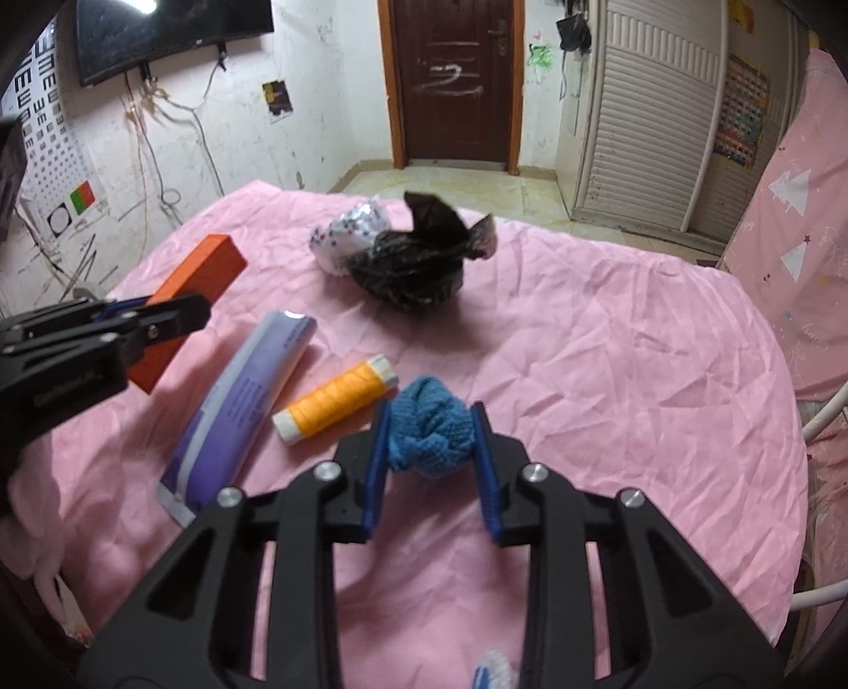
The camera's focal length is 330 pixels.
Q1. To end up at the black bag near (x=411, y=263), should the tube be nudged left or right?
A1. right

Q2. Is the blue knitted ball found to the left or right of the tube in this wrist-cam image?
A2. right

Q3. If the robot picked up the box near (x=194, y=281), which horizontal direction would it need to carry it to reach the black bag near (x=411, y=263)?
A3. right

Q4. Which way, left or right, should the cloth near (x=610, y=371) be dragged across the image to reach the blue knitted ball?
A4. left

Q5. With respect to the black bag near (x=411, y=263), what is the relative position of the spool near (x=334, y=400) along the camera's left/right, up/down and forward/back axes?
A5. 3.2 cm left, 6.0 cm down, 1.4 cm back

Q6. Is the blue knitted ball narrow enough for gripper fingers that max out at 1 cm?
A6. no

